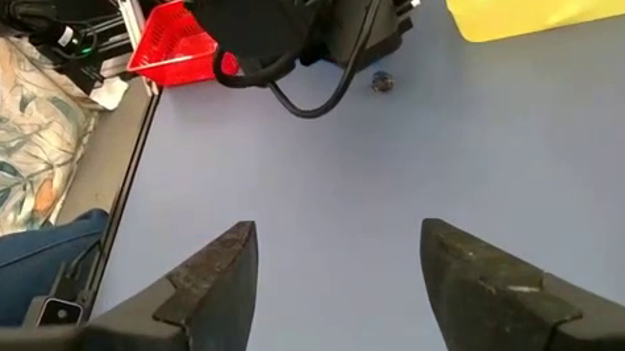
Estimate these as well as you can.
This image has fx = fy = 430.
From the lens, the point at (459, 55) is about 16 inches away.
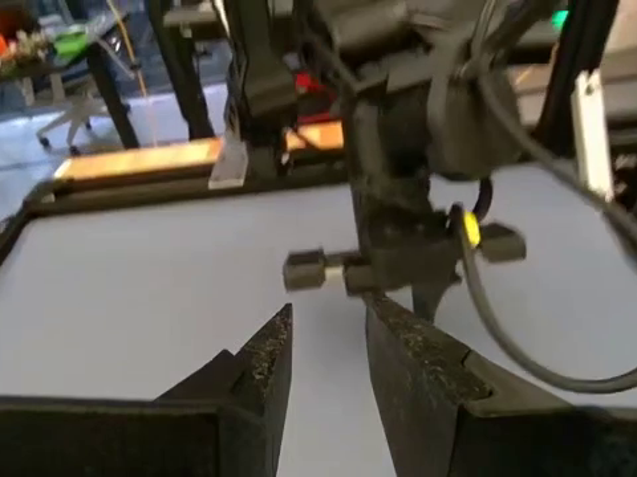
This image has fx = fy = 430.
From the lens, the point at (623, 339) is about 14 inches away.
